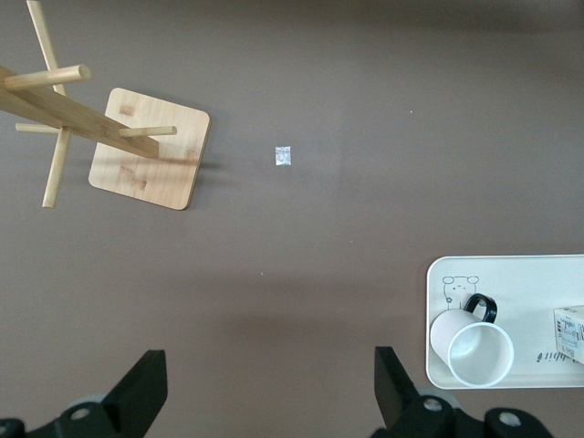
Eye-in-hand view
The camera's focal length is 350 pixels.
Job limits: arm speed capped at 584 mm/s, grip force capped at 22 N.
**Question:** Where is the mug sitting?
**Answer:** on the tray

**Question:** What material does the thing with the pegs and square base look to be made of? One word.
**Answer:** wood

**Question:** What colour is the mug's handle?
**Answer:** black

**Question:** Any idea how far the surface at (27, 107) is from the small white scrap seen at (283, 156)? A rough figure will do.
**Answer:** Approx. 345 millimeters

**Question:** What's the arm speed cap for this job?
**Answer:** The arm speed is capped at 584 mm/s.

